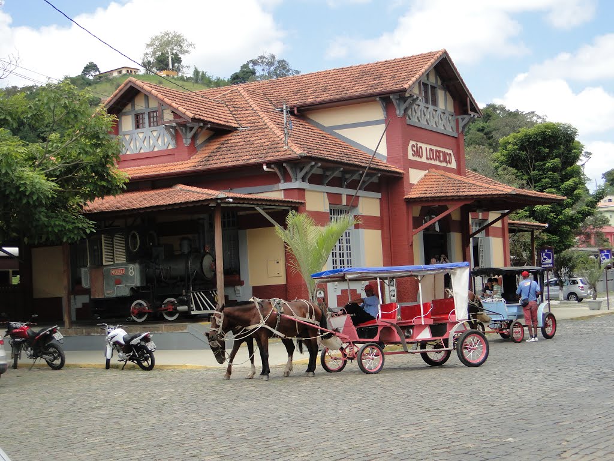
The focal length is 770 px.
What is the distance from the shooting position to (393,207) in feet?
85.0

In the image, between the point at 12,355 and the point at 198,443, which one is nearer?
the point at 198,443

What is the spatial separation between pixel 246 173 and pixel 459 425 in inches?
607

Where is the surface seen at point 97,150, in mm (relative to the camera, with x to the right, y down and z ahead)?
(-5162, -1972, 19047)

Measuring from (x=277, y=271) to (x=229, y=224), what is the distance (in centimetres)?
225

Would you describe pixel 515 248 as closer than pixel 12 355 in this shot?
No

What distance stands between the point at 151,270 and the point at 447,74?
13.4 metres

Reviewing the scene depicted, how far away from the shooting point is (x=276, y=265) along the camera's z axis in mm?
22594

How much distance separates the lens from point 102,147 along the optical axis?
62.6 ft

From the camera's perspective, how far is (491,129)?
70625 millimetres

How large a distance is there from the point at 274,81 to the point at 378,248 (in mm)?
9058

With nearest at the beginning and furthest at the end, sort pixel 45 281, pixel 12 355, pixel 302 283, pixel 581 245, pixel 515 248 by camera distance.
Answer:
pixel 12 355, pixel 302 283, pixel 45 281, pixel 515 248, pixel 581 245

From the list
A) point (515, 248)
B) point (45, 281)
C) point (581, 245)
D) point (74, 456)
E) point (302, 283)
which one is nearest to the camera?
point (74, 456)

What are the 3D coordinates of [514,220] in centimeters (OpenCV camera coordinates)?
(1015, -48, 3778)

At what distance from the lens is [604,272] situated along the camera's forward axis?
2085 inches

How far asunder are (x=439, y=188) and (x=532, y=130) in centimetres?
1853

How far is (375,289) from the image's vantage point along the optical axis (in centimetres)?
2378

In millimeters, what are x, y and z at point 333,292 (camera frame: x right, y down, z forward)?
(804, 1912, 23828)

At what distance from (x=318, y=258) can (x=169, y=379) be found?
18.7ft

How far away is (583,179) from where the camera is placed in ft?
142

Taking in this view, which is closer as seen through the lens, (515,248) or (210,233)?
(210,233)

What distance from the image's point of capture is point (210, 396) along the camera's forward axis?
1211 centimetres

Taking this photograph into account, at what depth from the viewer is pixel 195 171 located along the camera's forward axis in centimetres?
2292
